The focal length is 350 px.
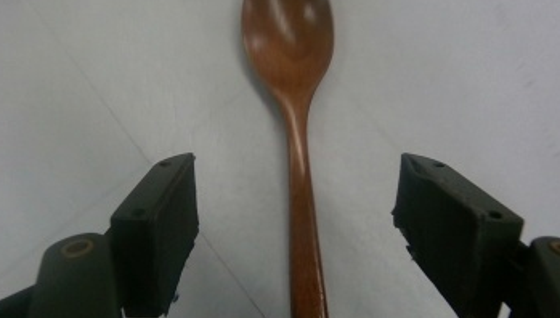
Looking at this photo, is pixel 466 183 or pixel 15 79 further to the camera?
pixel 15 79

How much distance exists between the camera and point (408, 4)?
0.169 metres

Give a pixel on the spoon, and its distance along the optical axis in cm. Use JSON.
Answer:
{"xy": [296, 111], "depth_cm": 15.2}

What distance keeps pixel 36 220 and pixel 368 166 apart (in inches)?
5.94

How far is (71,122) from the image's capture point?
0.156 meters

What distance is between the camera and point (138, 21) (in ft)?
0.536

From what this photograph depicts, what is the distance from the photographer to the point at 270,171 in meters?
0.157

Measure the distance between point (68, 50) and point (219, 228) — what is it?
0.111 m

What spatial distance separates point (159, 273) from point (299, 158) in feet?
0.300

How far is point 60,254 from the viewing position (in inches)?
2.49

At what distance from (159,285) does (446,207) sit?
2.52 inches

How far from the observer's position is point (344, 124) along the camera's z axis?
6.33 inches

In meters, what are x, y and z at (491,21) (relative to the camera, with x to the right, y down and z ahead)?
(0.101, -0.066, 0.170)

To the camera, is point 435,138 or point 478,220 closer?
point 478,220

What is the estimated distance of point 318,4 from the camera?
156 mm

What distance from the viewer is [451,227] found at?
7.7 centimetres

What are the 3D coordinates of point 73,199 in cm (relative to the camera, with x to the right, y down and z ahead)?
(-9.3, 1.8, 15.2)
